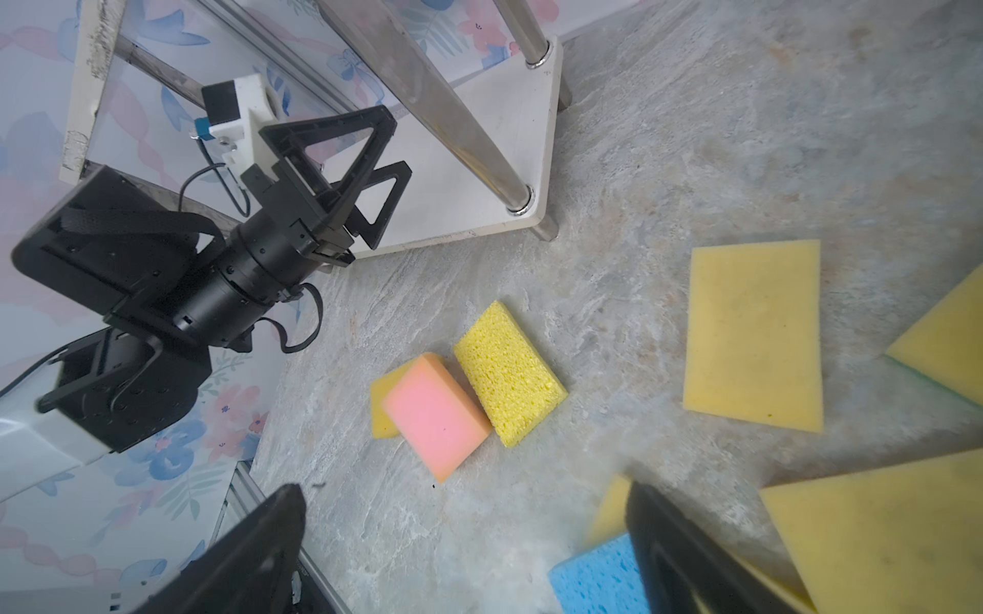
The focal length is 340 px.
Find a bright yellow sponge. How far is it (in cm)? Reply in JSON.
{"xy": [520, 391], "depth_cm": 33.1}
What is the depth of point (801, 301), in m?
0.22
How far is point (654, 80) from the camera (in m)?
0.34
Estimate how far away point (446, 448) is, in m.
0.34
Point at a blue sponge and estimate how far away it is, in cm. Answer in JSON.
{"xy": [595, 580], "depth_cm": 23.5}
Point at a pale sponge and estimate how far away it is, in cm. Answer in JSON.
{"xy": [438, 418], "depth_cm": 34.5}
